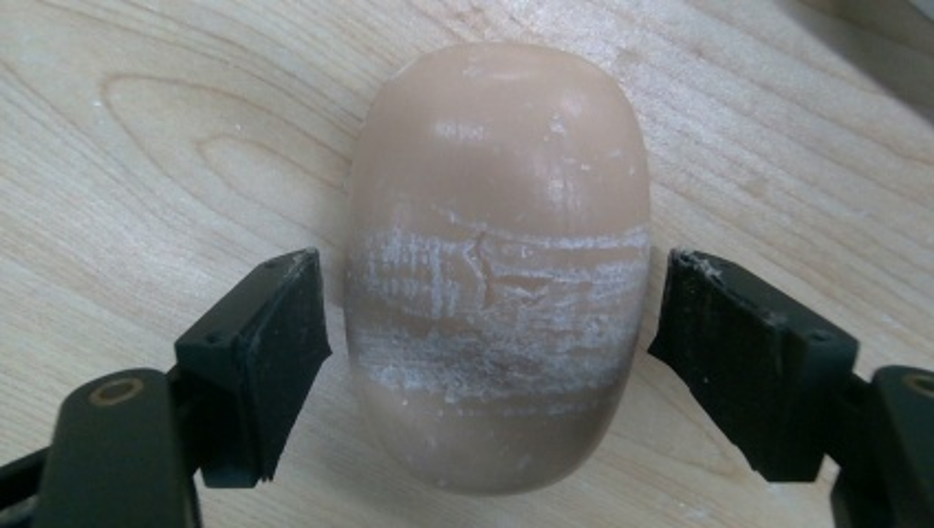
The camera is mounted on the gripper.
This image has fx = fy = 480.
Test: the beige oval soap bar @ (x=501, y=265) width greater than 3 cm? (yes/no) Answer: yes
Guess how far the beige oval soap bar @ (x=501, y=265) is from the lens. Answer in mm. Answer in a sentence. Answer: In camera coordinates, the beige oval soap bar @ (x=501, y=265) has a depth of 72 mm.
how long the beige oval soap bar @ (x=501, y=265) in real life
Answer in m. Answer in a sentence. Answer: Measured along its longest side, the beige oval soap bar @ (x=501, y=265) is about 0.076 m.
